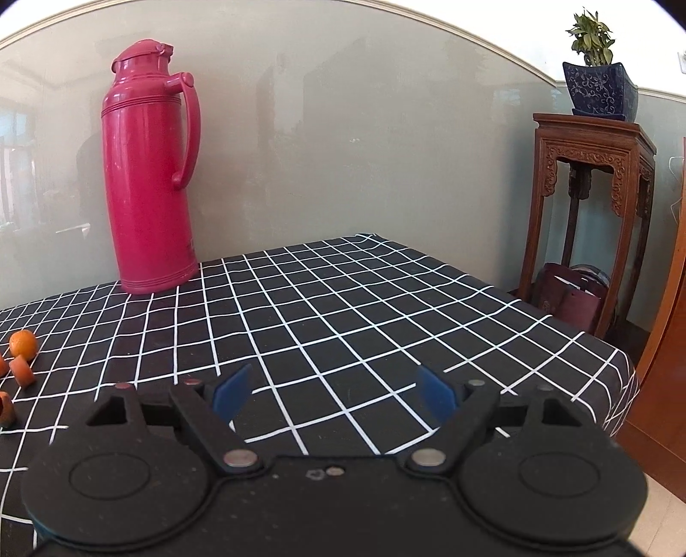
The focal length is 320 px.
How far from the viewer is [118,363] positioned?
0.827 feet

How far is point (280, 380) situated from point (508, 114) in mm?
965

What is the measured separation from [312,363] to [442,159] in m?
0.641

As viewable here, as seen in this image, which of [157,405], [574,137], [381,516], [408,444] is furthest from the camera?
[574,137]

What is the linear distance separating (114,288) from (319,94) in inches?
19.95

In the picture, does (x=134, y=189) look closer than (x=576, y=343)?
No

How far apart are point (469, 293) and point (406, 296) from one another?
0.081 m

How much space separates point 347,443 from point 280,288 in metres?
0.259

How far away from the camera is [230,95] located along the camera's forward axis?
18.29 inches

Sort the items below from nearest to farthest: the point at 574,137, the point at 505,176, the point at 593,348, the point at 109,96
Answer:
the point at 593,348 → the point at 109,96 → the point at 574,137 → the point at 505,176

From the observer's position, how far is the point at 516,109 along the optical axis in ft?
2.483

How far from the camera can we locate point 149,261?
39.8 cm

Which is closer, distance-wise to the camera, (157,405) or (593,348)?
(157,405)

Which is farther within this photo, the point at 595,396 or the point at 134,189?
the point at 134,189

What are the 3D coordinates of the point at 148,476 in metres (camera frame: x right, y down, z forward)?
(-0.036, 0.035, 0.045)

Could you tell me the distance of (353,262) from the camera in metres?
0.492

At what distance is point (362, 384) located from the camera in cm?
23.5

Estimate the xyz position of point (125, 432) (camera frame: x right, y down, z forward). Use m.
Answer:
(-0.049, 0.033, 0.056)

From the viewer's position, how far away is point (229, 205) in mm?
536

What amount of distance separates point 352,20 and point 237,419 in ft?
2.374

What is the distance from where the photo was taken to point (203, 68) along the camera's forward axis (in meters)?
0.423

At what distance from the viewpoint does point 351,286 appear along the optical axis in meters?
0.411

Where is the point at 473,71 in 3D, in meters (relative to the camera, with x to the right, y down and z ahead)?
(0.367, -0.590, 0.649)
